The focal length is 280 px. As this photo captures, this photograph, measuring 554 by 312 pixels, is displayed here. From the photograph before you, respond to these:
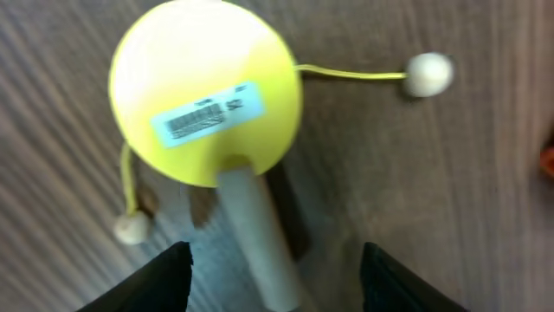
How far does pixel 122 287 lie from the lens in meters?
0.064

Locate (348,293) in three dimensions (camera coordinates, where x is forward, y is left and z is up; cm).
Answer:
(12.4, -3.2, -6.1)

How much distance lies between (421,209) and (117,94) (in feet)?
0.360

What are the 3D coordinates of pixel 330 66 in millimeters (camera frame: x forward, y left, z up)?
(83, -16, 27)

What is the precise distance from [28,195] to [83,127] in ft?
0.113

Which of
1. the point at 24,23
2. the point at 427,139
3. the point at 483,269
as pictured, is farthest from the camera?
the point at 483,269

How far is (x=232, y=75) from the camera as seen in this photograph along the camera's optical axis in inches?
2.93

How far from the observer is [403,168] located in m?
0.099

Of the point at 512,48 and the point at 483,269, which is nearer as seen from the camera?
the point at 512,48

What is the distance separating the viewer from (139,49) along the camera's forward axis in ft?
0.233

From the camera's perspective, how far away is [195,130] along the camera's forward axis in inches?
3.13

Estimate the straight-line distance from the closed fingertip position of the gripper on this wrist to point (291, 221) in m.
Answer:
0.015

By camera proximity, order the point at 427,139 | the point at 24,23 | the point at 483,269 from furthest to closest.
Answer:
the point at 483,269
the point at 427,139
the point at 24,23

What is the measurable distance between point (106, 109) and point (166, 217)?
42mm

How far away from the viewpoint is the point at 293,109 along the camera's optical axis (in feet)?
0.257

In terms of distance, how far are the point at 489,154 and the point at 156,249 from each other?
0.128 metres

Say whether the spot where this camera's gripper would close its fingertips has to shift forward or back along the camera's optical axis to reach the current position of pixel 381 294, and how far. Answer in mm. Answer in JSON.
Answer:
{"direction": "back", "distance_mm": 18}

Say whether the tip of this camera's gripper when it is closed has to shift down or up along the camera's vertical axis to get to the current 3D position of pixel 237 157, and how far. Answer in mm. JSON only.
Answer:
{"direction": "up", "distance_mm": 34}

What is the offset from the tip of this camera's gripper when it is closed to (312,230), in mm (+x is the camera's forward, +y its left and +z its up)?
(13, -14, 5)

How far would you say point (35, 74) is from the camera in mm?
79

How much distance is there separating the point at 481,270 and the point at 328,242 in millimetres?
74

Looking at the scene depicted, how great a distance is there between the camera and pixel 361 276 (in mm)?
95

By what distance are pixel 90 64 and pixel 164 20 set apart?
0.028 metres

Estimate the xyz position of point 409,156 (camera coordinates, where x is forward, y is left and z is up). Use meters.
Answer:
(0.097, -0.046, 0.000)

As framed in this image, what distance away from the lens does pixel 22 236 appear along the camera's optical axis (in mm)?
102

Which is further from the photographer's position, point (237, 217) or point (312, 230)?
point (312, 230)

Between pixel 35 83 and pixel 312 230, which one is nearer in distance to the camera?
pixel 35 83
